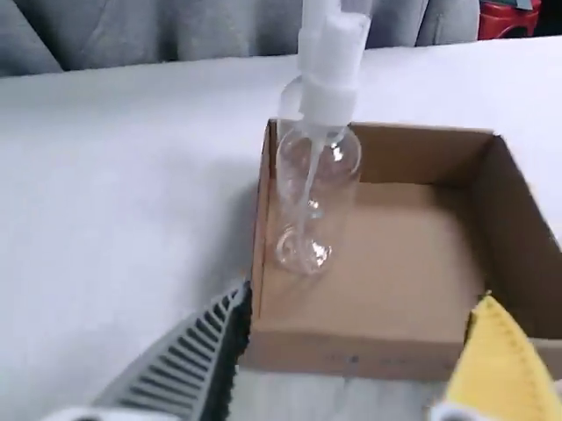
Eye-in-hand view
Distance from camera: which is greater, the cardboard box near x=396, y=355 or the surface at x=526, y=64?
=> It would be the surface at x=526, y=64.
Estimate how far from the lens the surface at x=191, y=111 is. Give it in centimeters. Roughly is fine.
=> 35 centimeters or so.
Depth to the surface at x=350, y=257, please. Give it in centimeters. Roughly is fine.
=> The depth is 26 centimeters.
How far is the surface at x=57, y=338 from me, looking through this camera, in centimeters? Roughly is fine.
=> It's 21 centimeters away.
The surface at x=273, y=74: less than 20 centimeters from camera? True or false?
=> False
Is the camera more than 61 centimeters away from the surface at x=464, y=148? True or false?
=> False
